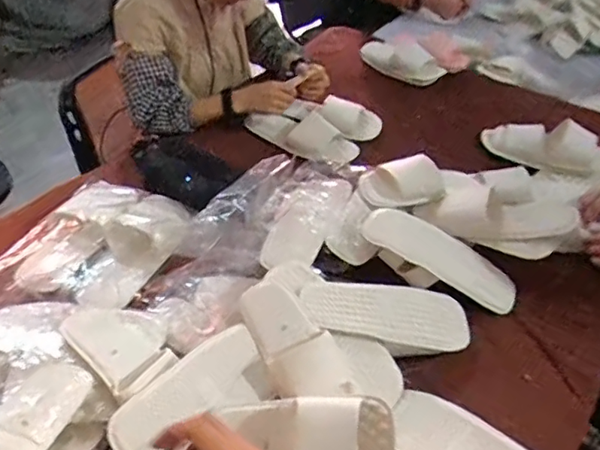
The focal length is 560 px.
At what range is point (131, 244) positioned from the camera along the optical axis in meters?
0.951

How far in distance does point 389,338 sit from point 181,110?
69.7 cm

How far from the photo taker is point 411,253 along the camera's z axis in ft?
2.981

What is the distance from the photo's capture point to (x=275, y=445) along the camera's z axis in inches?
26.36

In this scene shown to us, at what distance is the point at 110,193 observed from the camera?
1.048m

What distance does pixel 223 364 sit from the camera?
735 mm

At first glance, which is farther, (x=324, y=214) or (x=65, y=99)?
(x=65, y=99)

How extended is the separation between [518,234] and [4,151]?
6.985ft

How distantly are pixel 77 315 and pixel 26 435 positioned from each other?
199mm

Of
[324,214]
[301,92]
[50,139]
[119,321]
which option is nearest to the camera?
[119,321]

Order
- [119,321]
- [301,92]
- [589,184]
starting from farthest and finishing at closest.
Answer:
[301,92] > [589,184] > [119,321]

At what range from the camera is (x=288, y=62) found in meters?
1.416

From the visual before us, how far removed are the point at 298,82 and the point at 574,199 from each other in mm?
670

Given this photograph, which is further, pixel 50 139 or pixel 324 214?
pixel 50 139

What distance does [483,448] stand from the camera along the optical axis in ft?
2.299

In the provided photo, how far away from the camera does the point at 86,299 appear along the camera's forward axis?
83.0 centimetres

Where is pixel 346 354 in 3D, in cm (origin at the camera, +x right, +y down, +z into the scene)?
(6.4, 17.8, 77.2)

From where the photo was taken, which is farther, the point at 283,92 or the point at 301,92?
the point at 301,92

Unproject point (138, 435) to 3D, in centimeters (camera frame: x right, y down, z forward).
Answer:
(-18.6, 24.3, 64.7)

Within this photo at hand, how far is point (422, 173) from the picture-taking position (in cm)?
102.1

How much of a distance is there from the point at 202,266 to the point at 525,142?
782mm

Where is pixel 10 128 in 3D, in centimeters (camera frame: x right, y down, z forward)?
(-120.0, -40.0, 231.8)

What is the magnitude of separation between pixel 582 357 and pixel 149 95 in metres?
1.001
